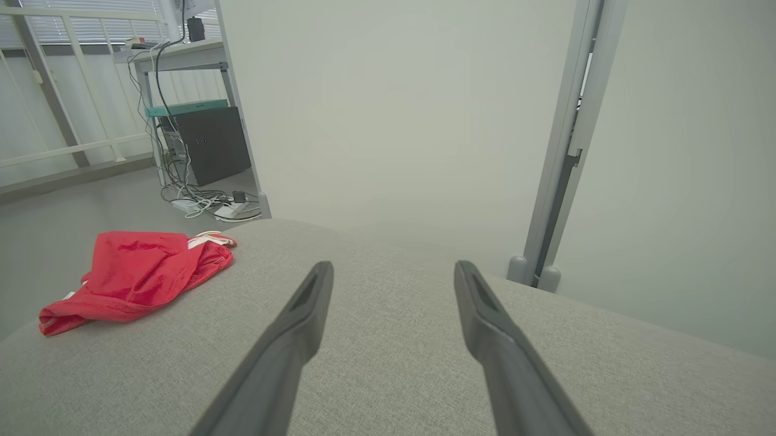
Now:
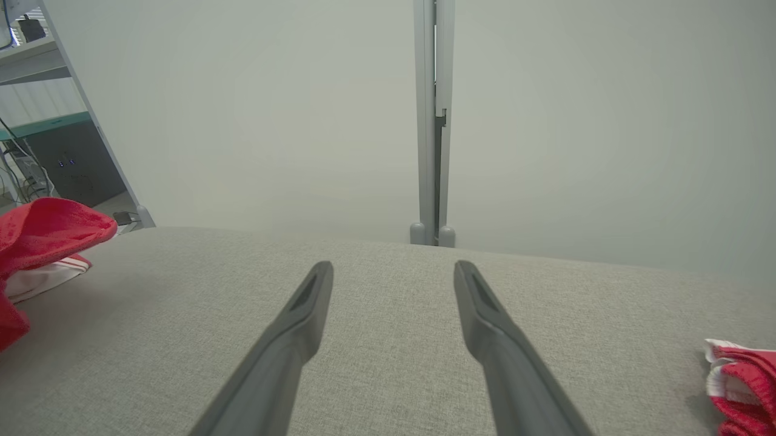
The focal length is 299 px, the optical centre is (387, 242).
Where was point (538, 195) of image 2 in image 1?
[670, 256]
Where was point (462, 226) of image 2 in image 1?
[568, 270]
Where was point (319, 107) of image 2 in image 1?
[444, 130]
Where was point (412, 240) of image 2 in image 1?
[510, 272]
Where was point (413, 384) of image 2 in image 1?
out of view
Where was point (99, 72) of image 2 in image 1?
[253, 74]
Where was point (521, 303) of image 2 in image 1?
[664, 387]
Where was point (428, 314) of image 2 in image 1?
[562, 375]
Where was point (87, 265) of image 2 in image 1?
[236, 246]
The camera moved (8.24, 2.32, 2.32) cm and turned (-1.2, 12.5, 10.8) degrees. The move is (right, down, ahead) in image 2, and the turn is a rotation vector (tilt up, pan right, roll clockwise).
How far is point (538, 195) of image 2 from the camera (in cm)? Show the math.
In image 1: (670, 256)
Lens distortion: too large to triangulate
Depth by eye ≈ 62.1 cm
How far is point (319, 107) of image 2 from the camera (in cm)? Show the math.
In image 1: (444, 130)
Lens distortion: small
With the camera's turn undone = (444, 130) rotated by (1.2, -12.5, -10.8) degrees = (356, 121)
Parallax in x = 356 - 319 = 37 px
Pixels from centre = 356 - 387 = -31 px
Depth = (focal length × move right - pixels from centre × move ahead) / parallax = (299 × 8.24 - (-31) × 2.32) / 37 = (2463.76 - (-71.92)) / 37 = 2535.68 / 37 = 68.5 cm
